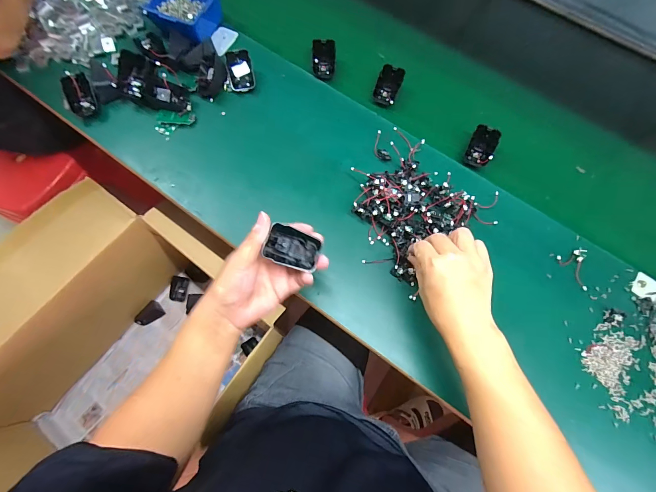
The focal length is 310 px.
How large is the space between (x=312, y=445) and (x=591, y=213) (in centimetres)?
60.7

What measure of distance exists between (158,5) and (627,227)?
0.94m

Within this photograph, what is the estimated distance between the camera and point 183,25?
0.54m

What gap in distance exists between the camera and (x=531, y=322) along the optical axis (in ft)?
1.54

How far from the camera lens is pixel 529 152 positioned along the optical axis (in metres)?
0.55

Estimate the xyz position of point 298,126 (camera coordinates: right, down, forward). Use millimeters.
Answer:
(-51, -209, 544)

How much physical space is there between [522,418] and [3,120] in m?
1.06

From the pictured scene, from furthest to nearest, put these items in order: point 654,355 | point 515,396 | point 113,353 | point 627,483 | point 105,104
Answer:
point 113,353 > point 105,104 > point 654,355 > point 627,483 > point 515,396

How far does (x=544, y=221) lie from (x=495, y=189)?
0.10 m

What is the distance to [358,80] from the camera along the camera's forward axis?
0.57 m

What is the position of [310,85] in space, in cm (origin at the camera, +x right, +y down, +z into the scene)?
(-3.1, -28.9, 56.0)

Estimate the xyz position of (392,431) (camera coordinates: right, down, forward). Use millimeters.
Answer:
(109, 317, 534)

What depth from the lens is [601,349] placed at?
1.472 feet

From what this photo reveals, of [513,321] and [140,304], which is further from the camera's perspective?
[140,304]

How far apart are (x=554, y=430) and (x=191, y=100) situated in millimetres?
679

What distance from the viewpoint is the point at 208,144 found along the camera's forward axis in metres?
0.54

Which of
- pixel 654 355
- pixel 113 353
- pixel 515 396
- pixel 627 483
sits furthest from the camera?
pixel 113 353

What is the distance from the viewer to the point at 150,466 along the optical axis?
321 millimetres

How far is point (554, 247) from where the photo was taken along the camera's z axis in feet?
1.63

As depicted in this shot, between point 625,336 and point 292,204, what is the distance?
534 mm

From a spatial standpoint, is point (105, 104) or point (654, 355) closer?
point (654, 355)

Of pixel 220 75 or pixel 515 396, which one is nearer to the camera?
pixel 515 396

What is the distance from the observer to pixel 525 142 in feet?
1.78
